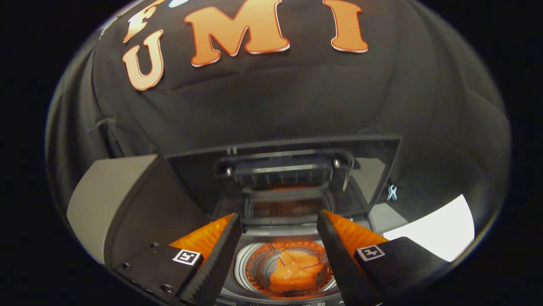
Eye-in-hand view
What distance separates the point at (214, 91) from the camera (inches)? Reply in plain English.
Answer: 21.2 in.
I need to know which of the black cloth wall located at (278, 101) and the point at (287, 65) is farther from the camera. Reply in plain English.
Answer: The black cloth wall located at (278, 101) is farther.
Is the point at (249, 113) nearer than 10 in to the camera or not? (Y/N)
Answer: N
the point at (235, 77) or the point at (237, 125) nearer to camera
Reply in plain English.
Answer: Closer: the point at (235, 77)
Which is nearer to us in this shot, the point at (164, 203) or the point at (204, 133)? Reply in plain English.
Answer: That's the point at (164, 203).
